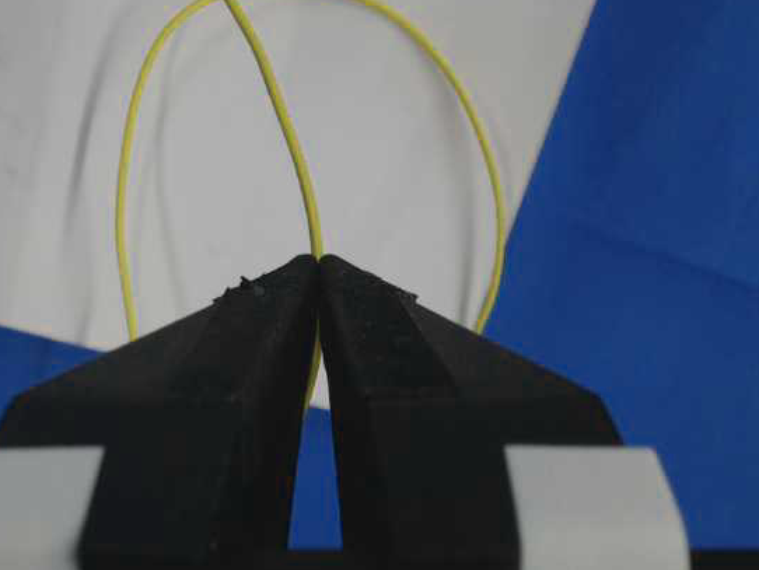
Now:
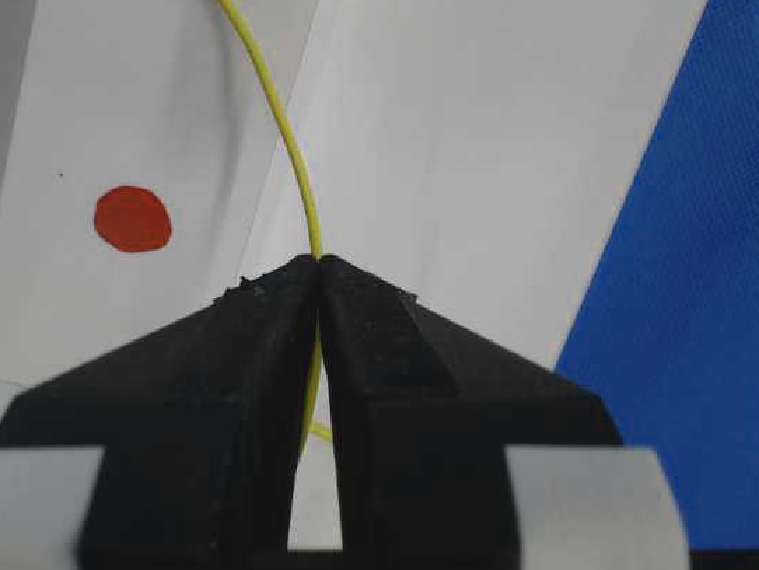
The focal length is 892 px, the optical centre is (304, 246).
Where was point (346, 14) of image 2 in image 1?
out of view
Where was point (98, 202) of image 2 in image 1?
out of view
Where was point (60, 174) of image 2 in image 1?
out of view
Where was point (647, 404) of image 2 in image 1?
out of view
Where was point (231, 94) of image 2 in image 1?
out of view
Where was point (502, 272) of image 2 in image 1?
out of view
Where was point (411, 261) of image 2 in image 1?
out of view
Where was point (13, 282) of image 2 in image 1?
out of view
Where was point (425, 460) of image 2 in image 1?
on the gripper
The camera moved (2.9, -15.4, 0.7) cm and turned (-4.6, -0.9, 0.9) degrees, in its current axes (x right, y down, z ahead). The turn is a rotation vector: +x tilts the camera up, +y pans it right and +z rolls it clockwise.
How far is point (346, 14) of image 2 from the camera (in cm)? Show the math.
Same point in image 1: out of view, so can't triangulate
Estimated depth: about 20.0 cm
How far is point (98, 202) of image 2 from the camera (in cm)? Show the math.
Same point in image 1: out of view, so can't triangulate
Estimated depth: about 19.4 cm
